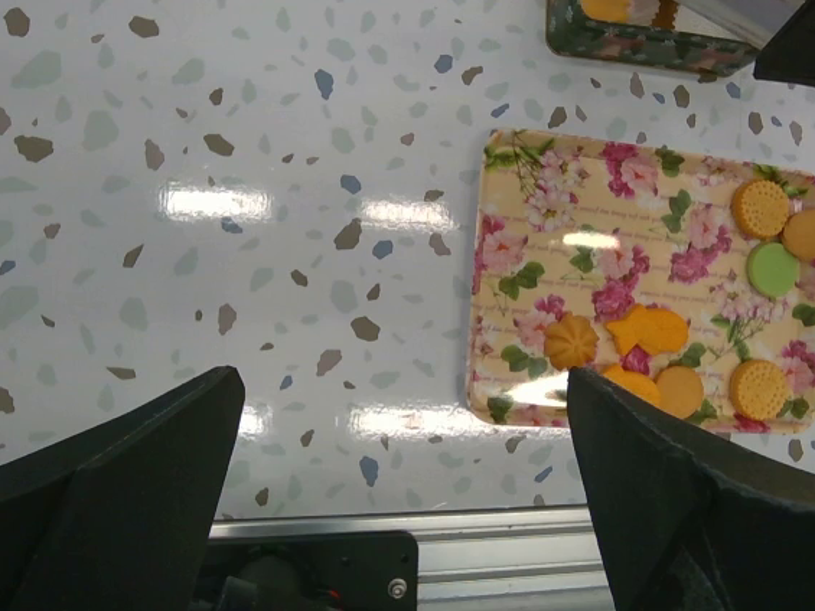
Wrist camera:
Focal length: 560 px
### If you covered the half of the photo that does show the orange cookie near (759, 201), which half would stay visible, left or right? Answer in JSON.
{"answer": "left"}

### Is the horizontal gap from the tray near (595, 228) to the right edge bigger than half the image width? Answer in JSON.
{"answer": "no"}

